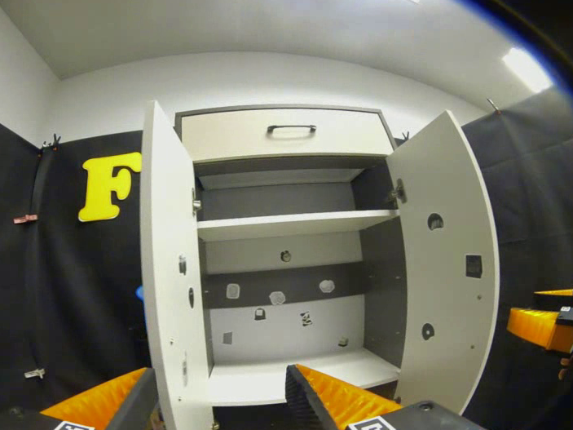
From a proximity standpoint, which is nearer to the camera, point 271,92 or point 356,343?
point 356,343

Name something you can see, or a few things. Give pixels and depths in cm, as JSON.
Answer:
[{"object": "seemingly black drawer handle", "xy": [293, 126], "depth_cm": 61.3}]

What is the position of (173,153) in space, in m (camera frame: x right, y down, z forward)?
(-0.175, -0.117, 0.383)

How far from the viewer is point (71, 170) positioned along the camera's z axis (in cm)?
84.7

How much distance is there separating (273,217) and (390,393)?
0.61 metres

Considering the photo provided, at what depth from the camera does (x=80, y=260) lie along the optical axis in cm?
74.9

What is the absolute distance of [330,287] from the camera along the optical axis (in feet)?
2.71

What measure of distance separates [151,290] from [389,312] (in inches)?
25.12

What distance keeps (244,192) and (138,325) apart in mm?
684

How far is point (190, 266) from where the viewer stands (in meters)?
0.42

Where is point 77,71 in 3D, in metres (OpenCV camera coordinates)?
(-1.280, -1.227, 1.106)

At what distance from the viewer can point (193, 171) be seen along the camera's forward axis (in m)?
0.55

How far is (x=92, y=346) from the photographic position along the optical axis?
66.8 centimetres

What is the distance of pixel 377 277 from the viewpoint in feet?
2.41

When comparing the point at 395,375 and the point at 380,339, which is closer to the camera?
the point at 395,375

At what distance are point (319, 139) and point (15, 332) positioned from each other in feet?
4.03

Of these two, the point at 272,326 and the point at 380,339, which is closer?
the point at 380,339

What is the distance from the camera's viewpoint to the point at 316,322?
2.602ft
